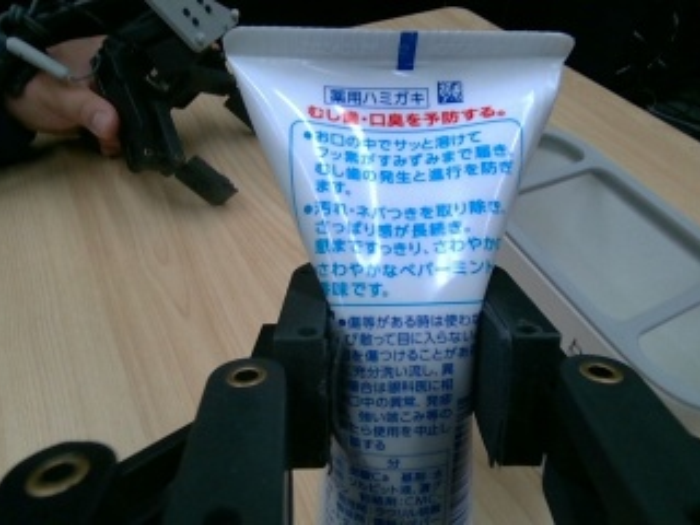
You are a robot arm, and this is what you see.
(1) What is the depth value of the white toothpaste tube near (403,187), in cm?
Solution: The white toothpaste tube near (403,187) sits about 7.9 centimeters away.
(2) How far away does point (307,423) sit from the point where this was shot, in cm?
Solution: I'd say 7.4 centimeters.
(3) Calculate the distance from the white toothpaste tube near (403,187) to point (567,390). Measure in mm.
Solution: Best guess: 39 millimeters.
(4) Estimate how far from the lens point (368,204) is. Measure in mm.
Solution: 79 millimeters.
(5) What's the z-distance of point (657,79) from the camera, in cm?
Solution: 166.7 centimeters, roughly.
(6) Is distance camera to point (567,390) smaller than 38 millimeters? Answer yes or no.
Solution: No
